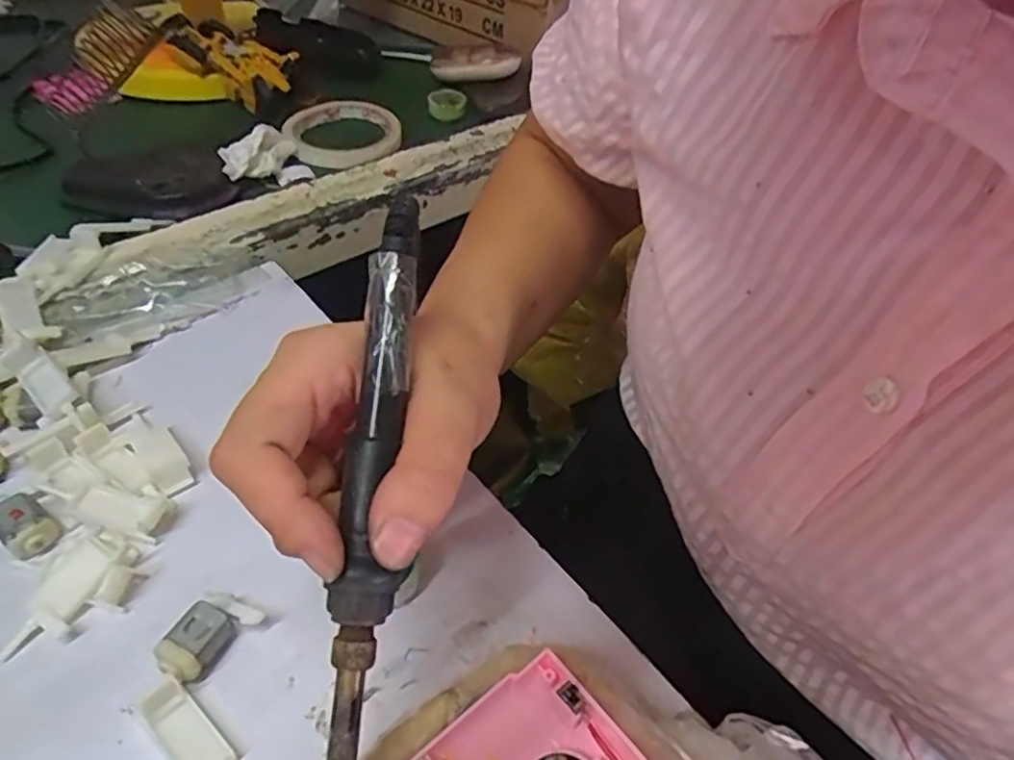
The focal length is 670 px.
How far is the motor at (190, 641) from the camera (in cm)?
26.8
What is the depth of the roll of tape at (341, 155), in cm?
55.9
